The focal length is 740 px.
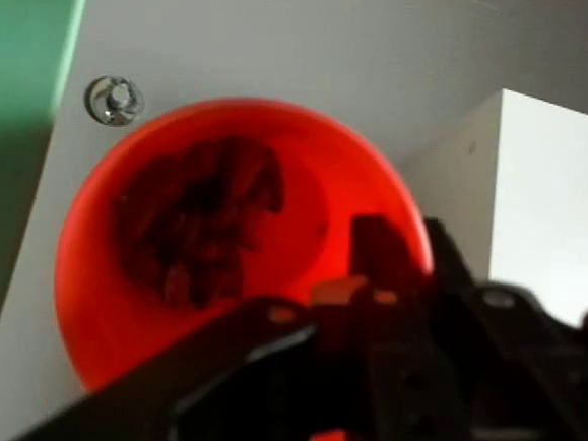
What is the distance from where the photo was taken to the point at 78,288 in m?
0.17

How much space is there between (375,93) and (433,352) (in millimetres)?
946

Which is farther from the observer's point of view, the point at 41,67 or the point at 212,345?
the point at 41,67

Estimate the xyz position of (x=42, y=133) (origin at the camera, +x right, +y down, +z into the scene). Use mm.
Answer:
(-55, -19, 158)

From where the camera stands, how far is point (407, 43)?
1.08m

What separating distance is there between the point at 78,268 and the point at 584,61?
3.875 feet

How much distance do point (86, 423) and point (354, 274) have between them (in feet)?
0.23

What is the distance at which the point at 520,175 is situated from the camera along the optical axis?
679mm

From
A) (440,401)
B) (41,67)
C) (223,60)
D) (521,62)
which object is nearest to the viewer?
(440,401)

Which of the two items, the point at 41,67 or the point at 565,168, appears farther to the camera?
the point at 565,168

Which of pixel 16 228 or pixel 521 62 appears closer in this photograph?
pixel 16 228

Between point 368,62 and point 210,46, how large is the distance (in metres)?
0.23

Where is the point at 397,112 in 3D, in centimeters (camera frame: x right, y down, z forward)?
(14.2, -15.0, 103.5)

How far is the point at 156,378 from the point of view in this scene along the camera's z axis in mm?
103

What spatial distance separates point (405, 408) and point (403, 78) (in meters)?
1.00

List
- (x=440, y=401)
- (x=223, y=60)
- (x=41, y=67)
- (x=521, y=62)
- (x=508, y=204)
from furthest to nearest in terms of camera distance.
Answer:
1. (x=521, y=62)
2. (x=223, y=60)
3. (x=508, y=204)
4. (x=41, y=67)
5. (x=440, y=401)

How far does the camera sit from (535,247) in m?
0.67

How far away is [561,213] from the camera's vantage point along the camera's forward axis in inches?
27.00

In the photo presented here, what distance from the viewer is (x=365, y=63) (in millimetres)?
1038

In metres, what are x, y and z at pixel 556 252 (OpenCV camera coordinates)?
(0.232, 0.028, 0.681)

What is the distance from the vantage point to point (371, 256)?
0.15 m

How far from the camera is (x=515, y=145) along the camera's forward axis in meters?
0.68

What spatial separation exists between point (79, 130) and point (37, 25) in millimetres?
733
